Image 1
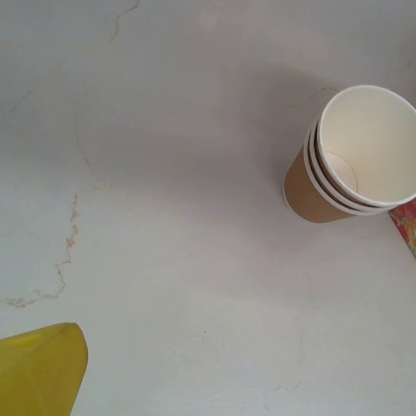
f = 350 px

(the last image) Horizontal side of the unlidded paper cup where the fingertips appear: left
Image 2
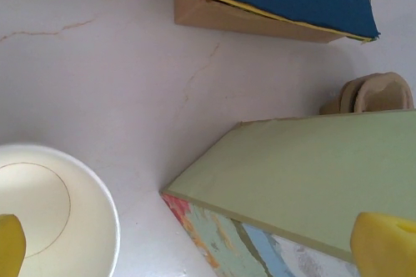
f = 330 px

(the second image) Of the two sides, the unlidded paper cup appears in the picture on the left.
